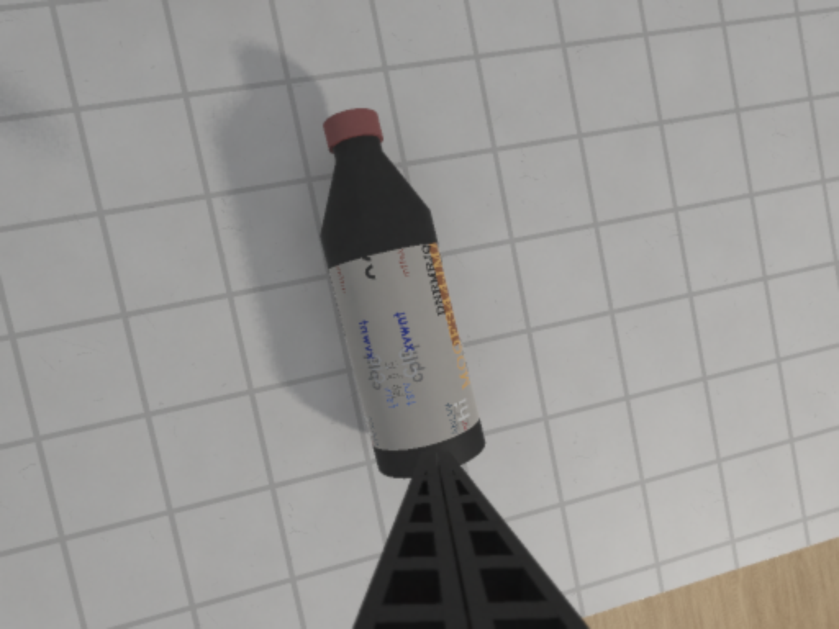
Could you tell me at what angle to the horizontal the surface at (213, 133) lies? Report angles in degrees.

0

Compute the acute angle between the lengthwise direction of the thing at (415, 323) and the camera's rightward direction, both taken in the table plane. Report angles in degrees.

76

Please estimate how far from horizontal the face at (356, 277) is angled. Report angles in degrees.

36

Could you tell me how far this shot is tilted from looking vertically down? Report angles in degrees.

8

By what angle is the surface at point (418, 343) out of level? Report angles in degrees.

7

